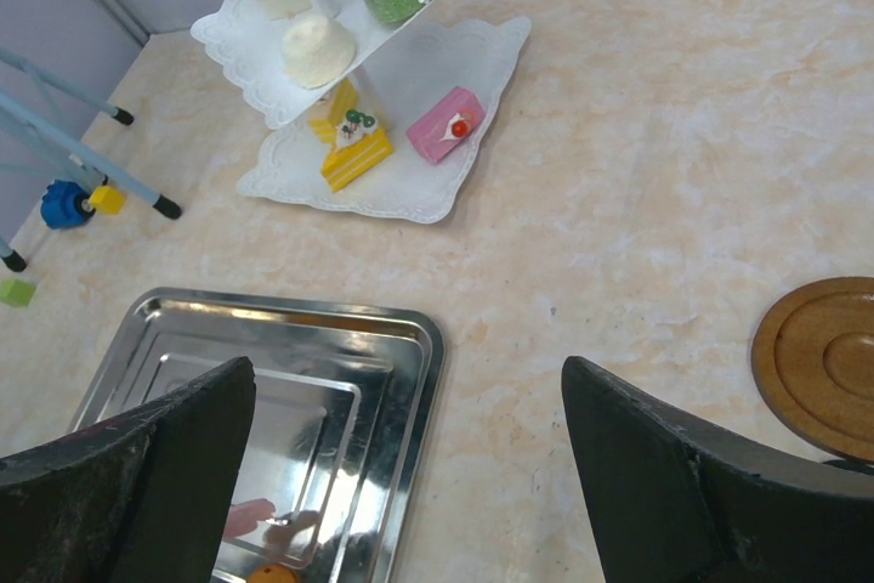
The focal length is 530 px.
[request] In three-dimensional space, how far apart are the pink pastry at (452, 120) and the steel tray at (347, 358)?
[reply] About 22.4 centimeters apart.
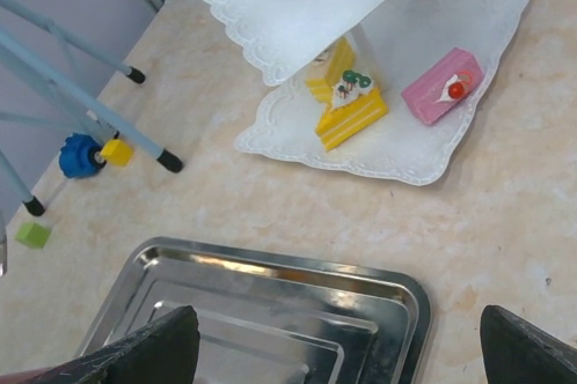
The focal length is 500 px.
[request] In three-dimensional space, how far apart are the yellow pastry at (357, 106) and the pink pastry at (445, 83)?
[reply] About 8.6 centimeters apart.
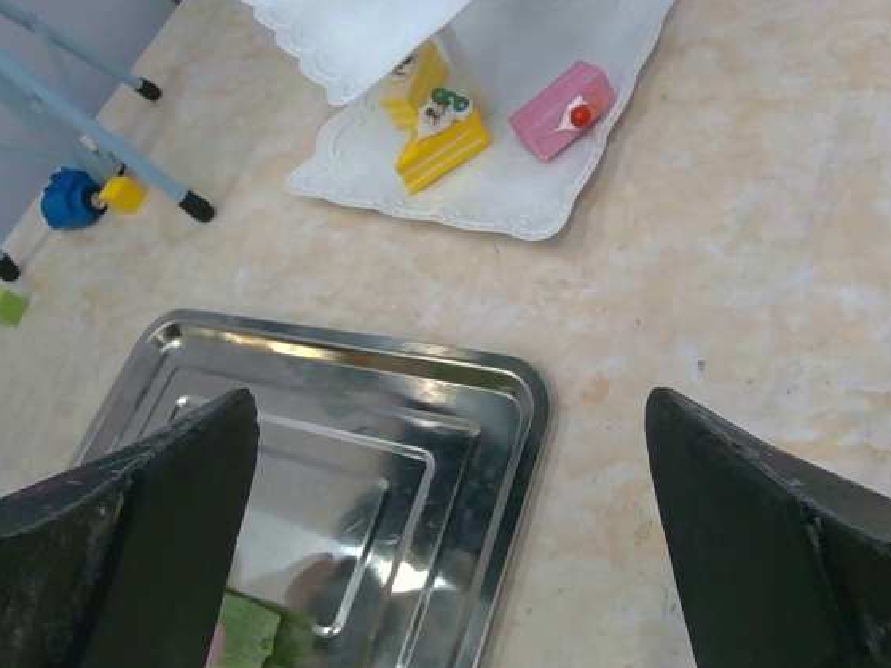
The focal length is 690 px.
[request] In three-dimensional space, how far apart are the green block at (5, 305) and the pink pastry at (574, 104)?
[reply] About 55.4 centimeters apart.
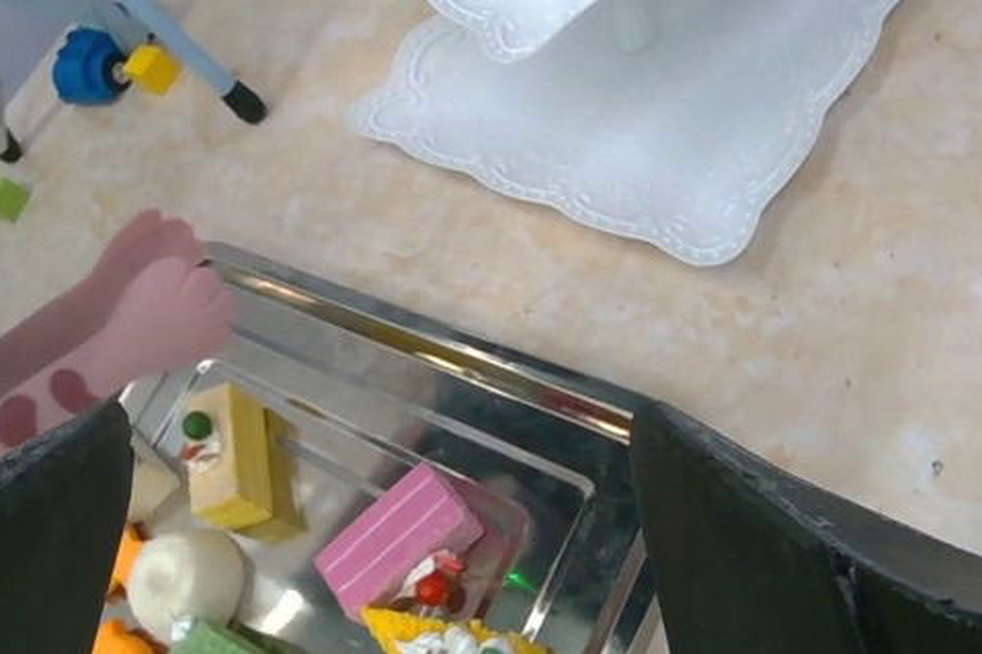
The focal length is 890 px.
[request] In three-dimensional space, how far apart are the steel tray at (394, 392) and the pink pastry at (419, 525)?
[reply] About 8.7 centimeters apart.
